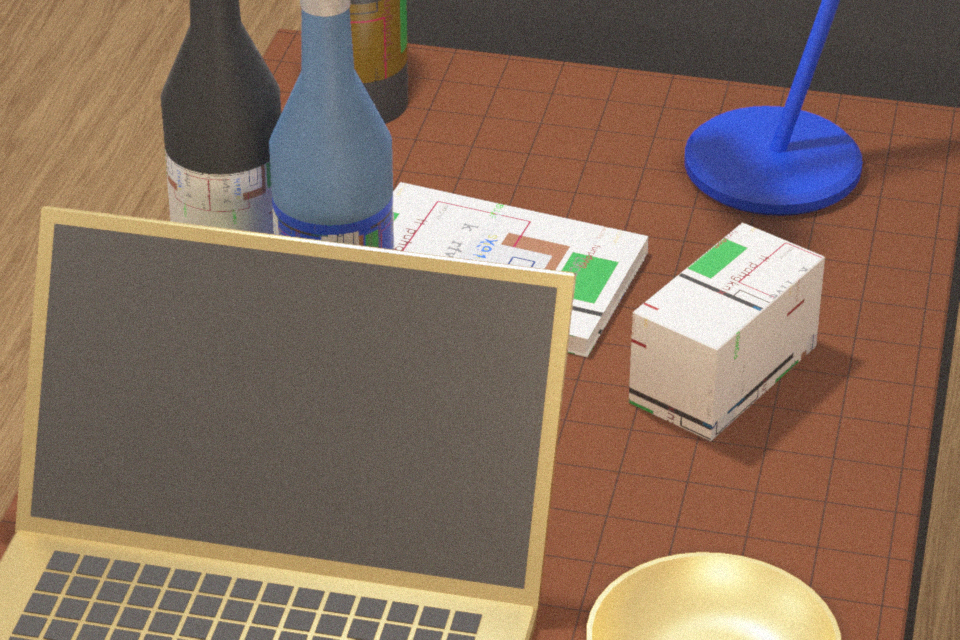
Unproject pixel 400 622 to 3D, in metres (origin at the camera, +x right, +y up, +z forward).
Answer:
(-0.046, -0.176, 1.518)

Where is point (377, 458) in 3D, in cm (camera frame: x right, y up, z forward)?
(-6.0, -8.2, 153.5)

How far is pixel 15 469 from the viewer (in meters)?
2.903

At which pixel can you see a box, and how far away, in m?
(725, 330), 1.641 m

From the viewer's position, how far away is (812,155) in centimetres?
190.8

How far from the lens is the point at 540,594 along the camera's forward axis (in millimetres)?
1534

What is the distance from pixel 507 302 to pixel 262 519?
199 mm

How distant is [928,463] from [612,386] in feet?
2.687

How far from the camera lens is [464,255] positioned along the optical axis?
180.9cm

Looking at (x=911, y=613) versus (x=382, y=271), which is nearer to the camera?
(x=382, y=271)

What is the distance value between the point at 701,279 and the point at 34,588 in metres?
0.470

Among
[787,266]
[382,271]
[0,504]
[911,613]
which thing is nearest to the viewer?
[382,271]

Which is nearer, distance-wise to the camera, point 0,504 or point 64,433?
point 64,433

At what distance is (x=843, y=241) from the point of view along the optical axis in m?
1.851

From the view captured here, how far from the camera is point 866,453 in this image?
1.662 metres

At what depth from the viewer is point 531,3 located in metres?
2.259

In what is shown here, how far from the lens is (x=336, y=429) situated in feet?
5.044

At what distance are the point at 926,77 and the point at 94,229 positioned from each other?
91.5 centimetres
